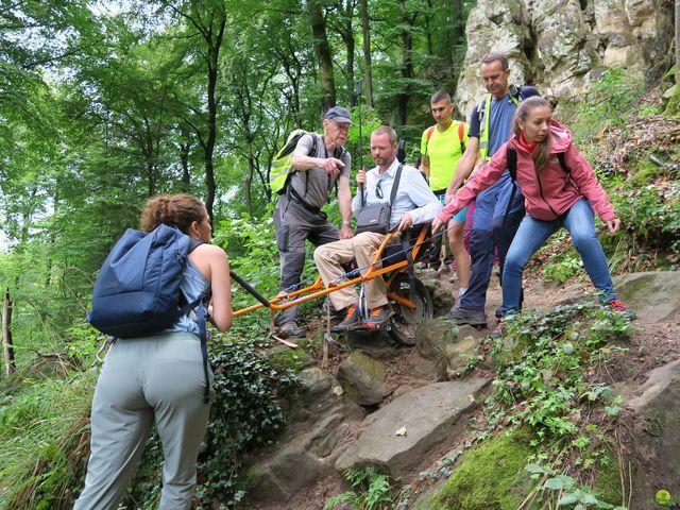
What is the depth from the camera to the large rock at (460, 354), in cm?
423.4
